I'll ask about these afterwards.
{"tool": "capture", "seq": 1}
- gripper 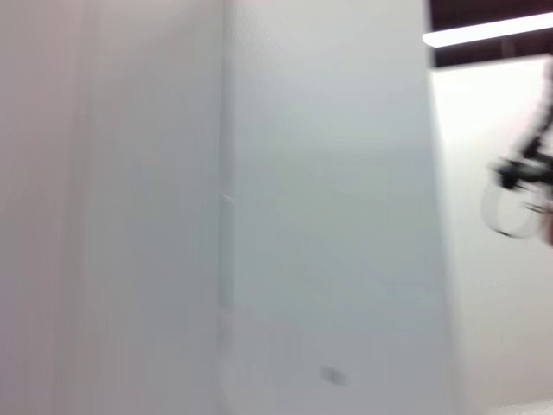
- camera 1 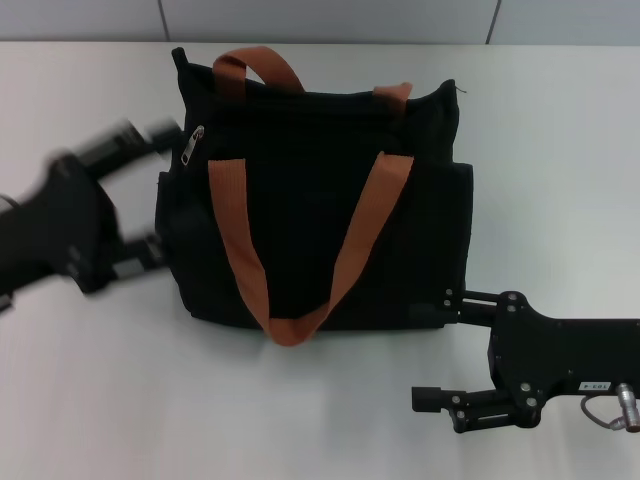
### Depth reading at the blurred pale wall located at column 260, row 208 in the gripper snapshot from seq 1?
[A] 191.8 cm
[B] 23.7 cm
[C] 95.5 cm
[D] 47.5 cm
[C] 95.5 cm

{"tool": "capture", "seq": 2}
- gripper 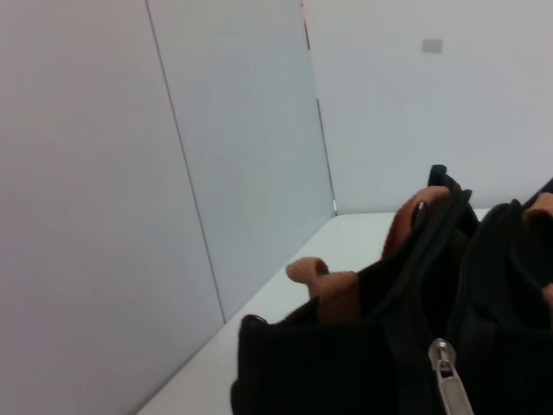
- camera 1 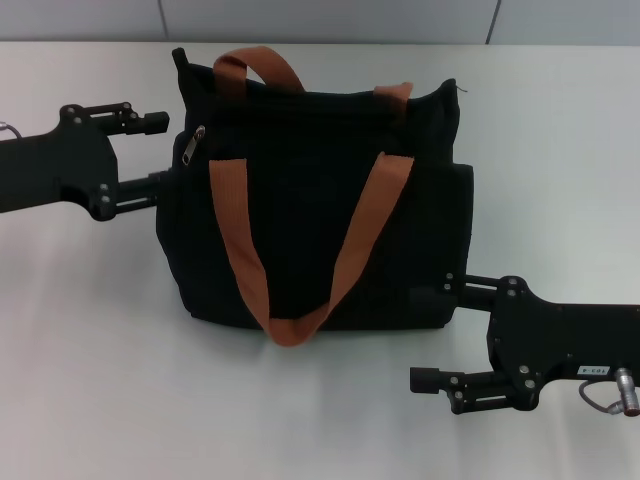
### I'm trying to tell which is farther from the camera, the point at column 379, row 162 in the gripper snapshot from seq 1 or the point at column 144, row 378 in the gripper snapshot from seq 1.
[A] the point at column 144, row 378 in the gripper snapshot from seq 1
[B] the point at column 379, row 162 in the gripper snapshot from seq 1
[B] the point at column 379, row 162 in the gripper snapshot from seq 1

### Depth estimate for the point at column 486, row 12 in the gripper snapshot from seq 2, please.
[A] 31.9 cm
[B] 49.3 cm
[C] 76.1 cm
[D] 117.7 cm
[C] 76.1 cm

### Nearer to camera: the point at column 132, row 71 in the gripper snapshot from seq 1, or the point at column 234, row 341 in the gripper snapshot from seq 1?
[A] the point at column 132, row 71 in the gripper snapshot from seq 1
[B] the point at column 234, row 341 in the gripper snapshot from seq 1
[A] the point at column 132, row 71 in the gripper snapshot from seq 1

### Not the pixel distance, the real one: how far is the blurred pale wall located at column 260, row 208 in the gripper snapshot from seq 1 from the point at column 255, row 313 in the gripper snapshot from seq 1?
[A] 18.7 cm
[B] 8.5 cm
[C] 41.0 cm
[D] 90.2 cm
[A] 18.7 cm

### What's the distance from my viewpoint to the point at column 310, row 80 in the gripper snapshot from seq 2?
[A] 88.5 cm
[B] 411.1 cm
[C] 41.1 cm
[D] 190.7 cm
[A] 88.5 cm

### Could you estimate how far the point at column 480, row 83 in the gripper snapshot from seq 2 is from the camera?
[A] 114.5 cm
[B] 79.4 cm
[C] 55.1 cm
[B] 79.4 cm

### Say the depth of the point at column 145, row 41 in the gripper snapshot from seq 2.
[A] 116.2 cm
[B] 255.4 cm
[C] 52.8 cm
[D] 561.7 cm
[C] 52.8 cm

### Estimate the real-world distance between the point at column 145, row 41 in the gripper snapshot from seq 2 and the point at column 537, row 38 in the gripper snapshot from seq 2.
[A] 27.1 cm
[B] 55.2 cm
[B] 55.2 cm

